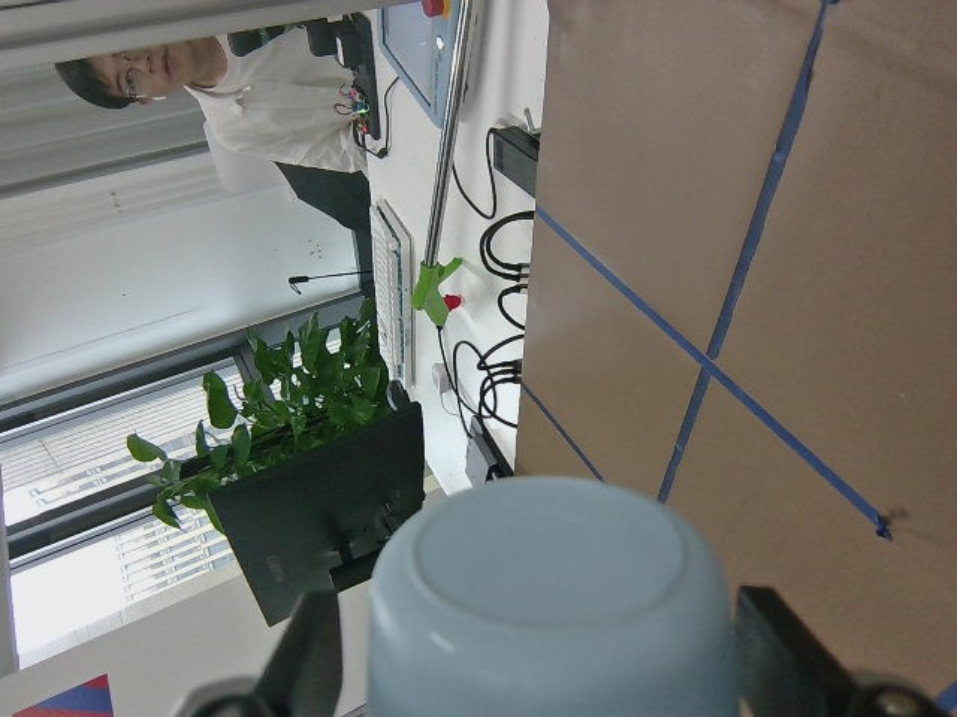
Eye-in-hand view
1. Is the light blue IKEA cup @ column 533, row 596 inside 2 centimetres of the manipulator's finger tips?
No.
